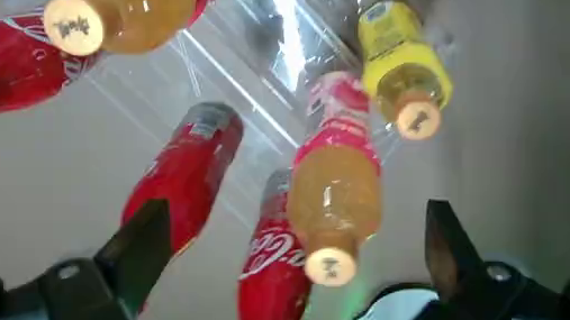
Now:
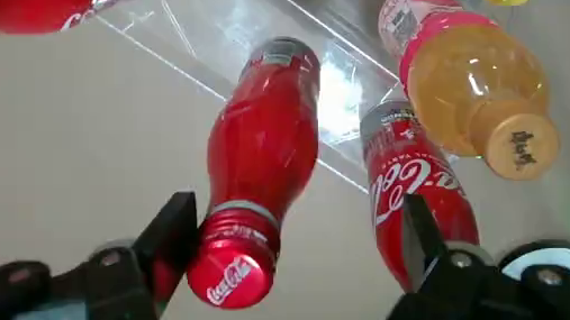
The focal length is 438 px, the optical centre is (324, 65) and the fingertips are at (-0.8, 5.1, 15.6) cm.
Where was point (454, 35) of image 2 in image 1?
[331, 153]
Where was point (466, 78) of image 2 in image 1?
[324, 193]
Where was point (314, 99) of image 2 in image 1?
[223, 168]
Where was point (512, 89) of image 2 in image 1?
[349, 216]
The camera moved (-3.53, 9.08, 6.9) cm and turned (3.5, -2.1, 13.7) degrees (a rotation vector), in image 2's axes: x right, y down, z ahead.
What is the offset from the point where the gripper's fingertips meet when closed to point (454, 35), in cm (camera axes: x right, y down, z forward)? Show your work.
In image 1: (331, 153)
Lens distortion: small
Corrected for the turn = (331, 153) rotated by (-3.5, 2.1, -13.7) degrees = (371, 175)
Shift in y = 175 - 35 = 140 px
Pixels from centre = 175 - 65 = 110 px
Depth = (focal length · move down - pixels from centre · move ahead) / shift = (438 · 9.08 - 110 · 6.9) / 140 = (3977.04 - 759) / 140 = 3218.04 / 140 = 23.0 cm
Right of the camera = (x - centre x) · depth / focal length = (454 - 324) · 23.0 / 438 = 6.8 cm
Down from the camera = (y - centre y) · depth / focal length = (35 - 65) · 23.0 / 438 = -1.6 cm
From the fingertips = (right, down, depth) - fingertips = (6.8, -1.6, 23.0) - (-0.8, 5.1, 15.6) = (7.6, -6.7, 7.4) cm
If I closed now, would that point be between the fingertips? no
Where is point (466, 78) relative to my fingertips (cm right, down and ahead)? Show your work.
In image 1: (324, 193)
Lens distortion: small
Corrected for the turn = (324, 193) rotated by (-3.5, 2.1, -13.7) degrees = (374, 217)
Shift in y = 217 - 78 = 139 px
Pixels from centre = 217 - 65 = 152 px
Depth = (focal length · move down - pixels from centre · move ahead) / shift = (438 · 9.08 - 152 · 6.9) / 139 = (3977.04 - 1048.8) / 139 = 2928.24 / 139 = 21.1 cm
Right of the camera = (x - centre x) · depth / focal length = (466 - 324) · 21.1 / 438 = 6.8 cm
Down from the camera = (y - centre y) · depth / focal length = (78 - 65) · 21.1 / 438 = 0.6 cm
From the fingertips = (right, down, depth) - fingertips = (6.8, 0.6, 21.1) - (-0.8, 5.1, 15.6) = (7.6, -4.5, 5.5) cm
If I closed now, would that point be between the fingertips? no
